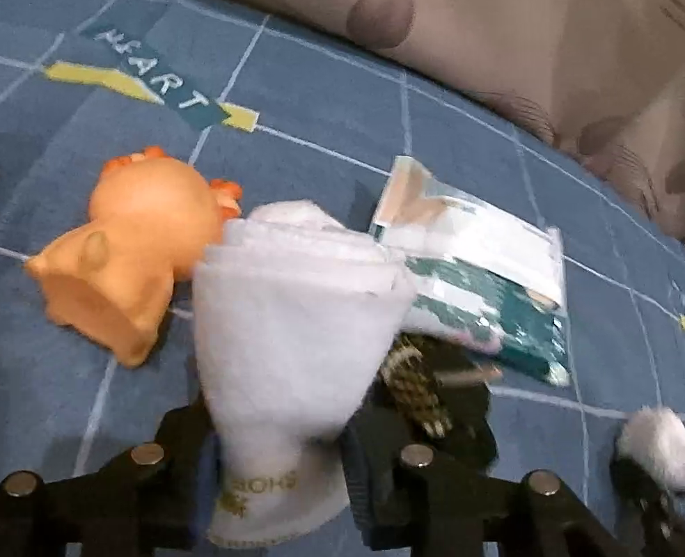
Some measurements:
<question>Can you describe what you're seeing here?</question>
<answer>A black gripper is around a rolled white cloth on blue fabric with a pale grid pattern, with an orange toy, a green and white packet and some dark items nearby.</answer>
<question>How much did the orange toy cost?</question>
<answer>I can't tell its price from the photo.</answer>
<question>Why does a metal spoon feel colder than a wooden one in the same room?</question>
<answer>Metal conducts heat away from your hand faster than wood does.</answer>
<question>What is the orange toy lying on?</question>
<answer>It is lying on blue fabric with a pale grid pattern.</answer>
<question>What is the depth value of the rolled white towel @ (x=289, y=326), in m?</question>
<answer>0.086</answer>
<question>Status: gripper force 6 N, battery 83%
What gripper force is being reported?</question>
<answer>6 N</answer>
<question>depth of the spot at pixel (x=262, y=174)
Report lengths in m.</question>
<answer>0.212</answer>
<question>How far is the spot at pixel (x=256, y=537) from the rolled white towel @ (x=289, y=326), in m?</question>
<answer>0.056</answer>
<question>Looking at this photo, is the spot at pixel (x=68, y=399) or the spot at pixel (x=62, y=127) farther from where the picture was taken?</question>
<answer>spot at pixel (x=62, y=127)</answer>
